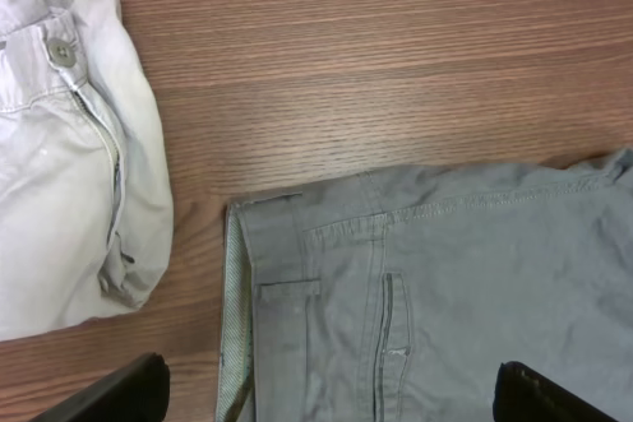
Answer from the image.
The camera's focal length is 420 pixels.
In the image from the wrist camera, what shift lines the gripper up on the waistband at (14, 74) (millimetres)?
209 mm left and 46 mm up to line up with the waistband at (14, 74).
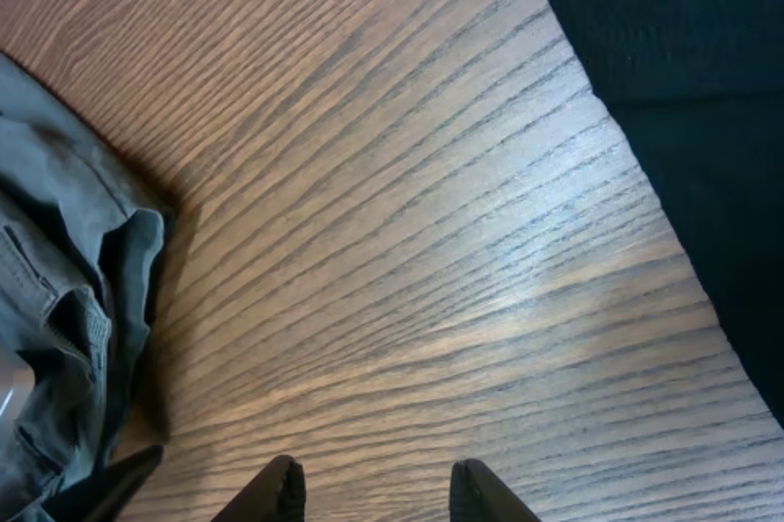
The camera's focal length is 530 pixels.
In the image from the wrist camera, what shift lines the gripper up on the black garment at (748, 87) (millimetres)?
95 mm right and 63 mm up to line up with the black garment at (748, 87).
